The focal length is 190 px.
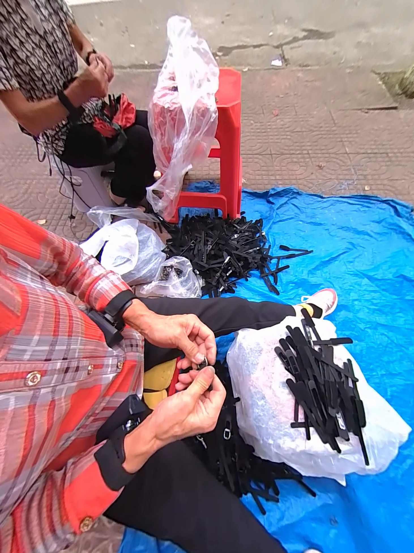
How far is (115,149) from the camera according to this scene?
0.745 metres

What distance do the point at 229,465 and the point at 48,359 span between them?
1.874ft

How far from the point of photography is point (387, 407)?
0.523 metres

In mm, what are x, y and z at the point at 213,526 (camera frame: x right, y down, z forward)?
(12, 468, 353)

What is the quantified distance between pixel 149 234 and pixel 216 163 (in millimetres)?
736

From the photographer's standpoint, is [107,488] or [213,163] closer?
[107,488]

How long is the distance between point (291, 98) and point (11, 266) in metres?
2.392

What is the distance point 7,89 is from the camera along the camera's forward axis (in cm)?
56.0

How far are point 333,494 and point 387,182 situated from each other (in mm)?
1602

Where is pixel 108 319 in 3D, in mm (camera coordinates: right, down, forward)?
(-172, 75, 330)

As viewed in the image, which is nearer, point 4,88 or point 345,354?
point 345,354

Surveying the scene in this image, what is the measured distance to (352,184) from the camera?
1.185 meters

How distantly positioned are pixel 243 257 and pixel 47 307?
30.34 inches

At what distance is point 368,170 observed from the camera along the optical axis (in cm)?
125.6

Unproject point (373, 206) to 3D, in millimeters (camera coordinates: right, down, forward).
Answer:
(958, -405, 1084)

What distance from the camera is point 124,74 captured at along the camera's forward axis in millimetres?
1849

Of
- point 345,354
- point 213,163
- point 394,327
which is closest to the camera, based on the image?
point 345,354

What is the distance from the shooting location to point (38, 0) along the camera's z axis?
570 mm

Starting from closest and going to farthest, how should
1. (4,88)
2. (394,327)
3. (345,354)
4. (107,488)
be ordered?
(107,488), (345,354), (4,88), (394,327)

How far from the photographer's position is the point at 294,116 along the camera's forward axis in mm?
1553

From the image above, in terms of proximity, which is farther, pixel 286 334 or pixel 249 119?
pixel 249 119

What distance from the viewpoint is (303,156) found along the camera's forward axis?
1.324m

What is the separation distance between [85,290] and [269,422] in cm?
49.9
